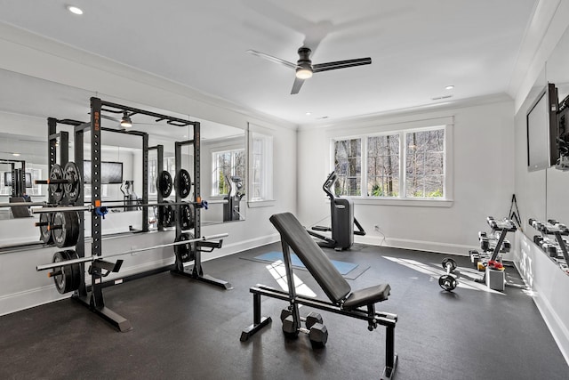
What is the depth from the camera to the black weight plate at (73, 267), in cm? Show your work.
Edges: (72, 249), (76, 290)
Physical span across the line of sight ≈ 38.8 cm
Apparent span = √((76 − 72)² + (290 − 249)²) = 41 px
Focal length ≈ 290 px
Depth = focal length × physical span / apparent span = 290 × 38.8 / 41 = 274.4 cm
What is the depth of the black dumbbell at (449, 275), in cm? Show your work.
Edges: (452, 258), (445, 291)
Physical span across the line of sight ≈ 37.0 cm
Apparent span = √((452 − 445)² + (291 − 258)²) = 34 px
Depth = focal length × physical span / apparent span = 290 × 37.0 / 34 = 315.6 cm
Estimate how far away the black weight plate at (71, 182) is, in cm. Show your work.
Edges: (72, 161), (73, 202)
Physical span across the line of sight ≈ 38.6 cm
Apparent span = √((73 − 72)² + (202 − 161)²) = 41 px
Depth = focal length × physical span / apparent span = 290 × 38.6 / 41 = 273.0 cm
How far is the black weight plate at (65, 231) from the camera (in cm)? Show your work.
Edges: (65, 211), (65, 247)
Physical span across the line of sight ≈ 33.2 cm
Apparent span = 247 − 211 = 36 px
Depth = focal length × physical span / apparent span = 290 × 33.2 / 36 = 267.4 cm
